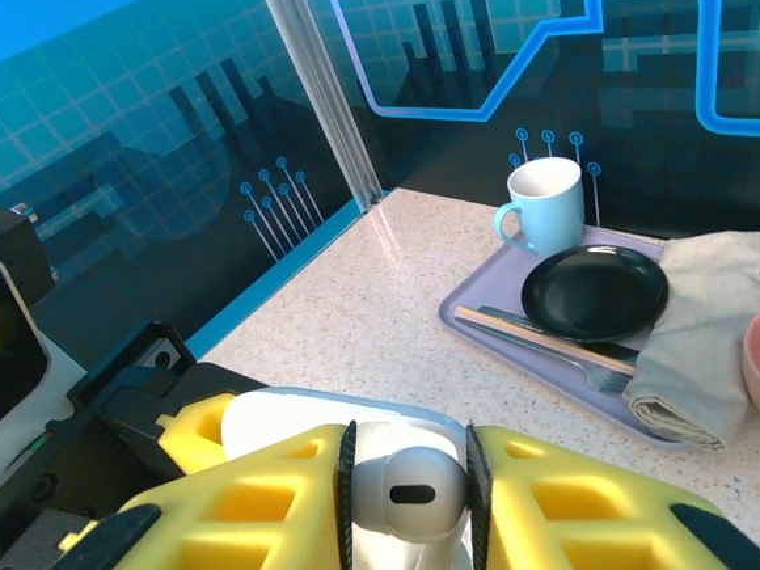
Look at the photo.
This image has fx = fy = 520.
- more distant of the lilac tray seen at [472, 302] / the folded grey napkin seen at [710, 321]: the lilac tray
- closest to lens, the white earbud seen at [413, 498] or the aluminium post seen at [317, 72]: the white earbud
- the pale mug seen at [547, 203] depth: 0.570 metres
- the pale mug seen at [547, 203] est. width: 0.095 metres
